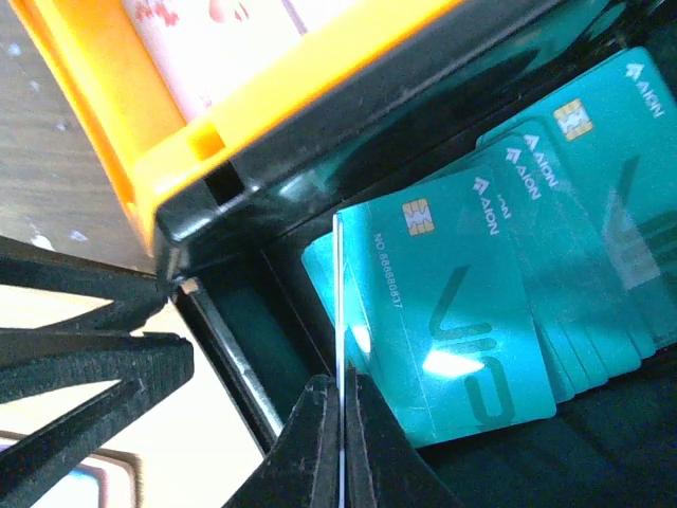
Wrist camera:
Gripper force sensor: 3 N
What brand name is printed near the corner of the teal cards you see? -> AION
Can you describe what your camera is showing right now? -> I see a pile of teal VIP cards in a black container, with black gripper fingers nearby and a yellow-orange-rimmed container at the top.
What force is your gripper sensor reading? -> 3 N
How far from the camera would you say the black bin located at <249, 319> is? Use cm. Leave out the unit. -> 13.5
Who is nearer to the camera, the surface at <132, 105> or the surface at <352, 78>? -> surface at <352, 78>
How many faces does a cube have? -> Six faces
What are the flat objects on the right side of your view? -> They are teal plastic cards with gold chips, piled in a black container.
